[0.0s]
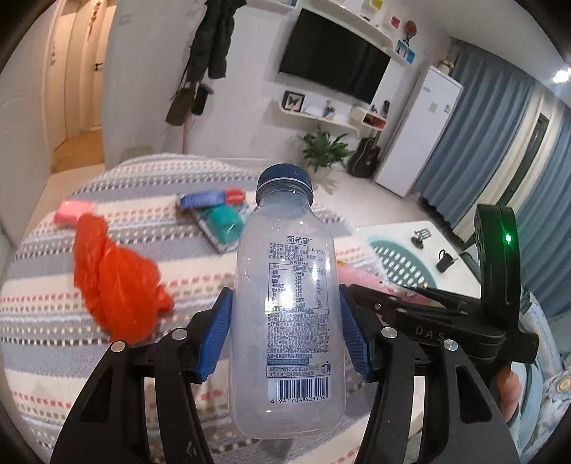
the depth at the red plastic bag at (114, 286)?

132 mm

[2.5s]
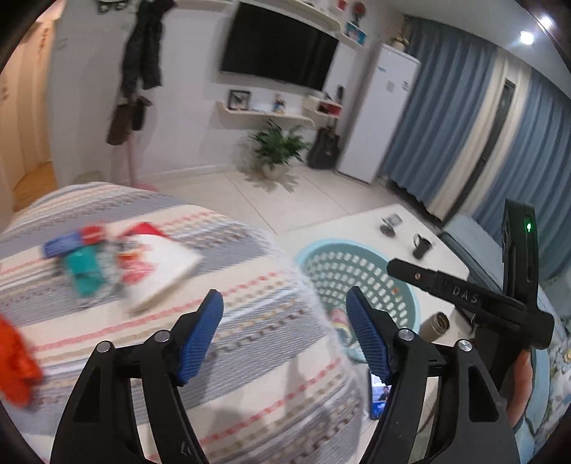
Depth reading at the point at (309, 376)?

176 mm

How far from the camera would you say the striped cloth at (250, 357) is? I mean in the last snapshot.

177 mm

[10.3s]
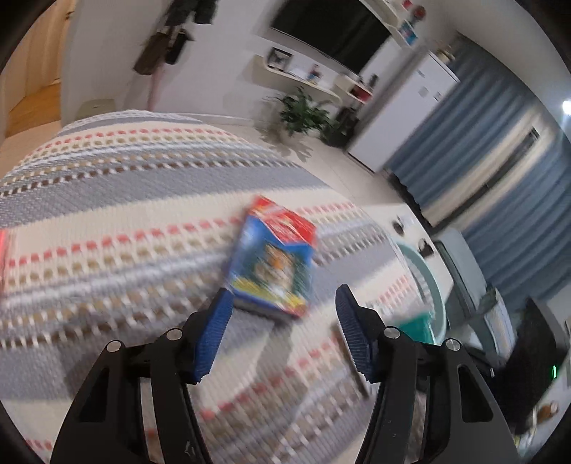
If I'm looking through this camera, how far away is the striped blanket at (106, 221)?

116 mm

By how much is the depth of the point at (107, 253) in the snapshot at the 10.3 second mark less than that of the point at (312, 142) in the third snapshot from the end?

1715 mm

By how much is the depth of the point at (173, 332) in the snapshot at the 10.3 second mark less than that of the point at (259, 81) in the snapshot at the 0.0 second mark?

1335 mm

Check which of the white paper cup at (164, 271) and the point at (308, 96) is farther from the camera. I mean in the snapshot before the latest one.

the point at (308, 96)

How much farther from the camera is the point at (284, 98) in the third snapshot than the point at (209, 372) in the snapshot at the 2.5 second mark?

1482 mm

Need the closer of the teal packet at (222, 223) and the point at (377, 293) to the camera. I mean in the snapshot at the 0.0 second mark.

the point at (377, 293)

